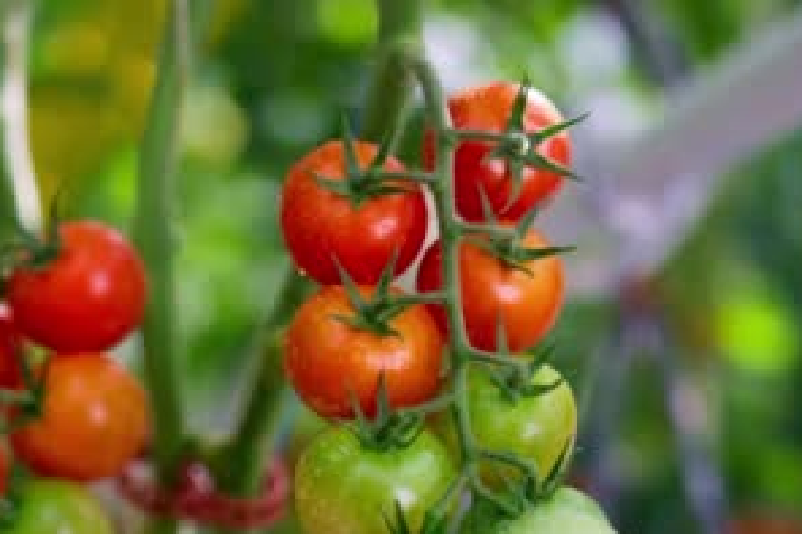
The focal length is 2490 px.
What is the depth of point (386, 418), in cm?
43.9
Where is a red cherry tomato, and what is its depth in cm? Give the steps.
Pixel: (502, 294)
Edges: (418, 275), (559, 307)
Apparent span = sqrt((559 - 418)^2 + (307 - 275)^2) = 145 px
True span ≈ 2.6 cm
Depth = focal length * true span / apparent span = 2490 * 2.6 / 145 = 44.6 cm
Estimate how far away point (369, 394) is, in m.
0.447
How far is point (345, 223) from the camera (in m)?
0.451
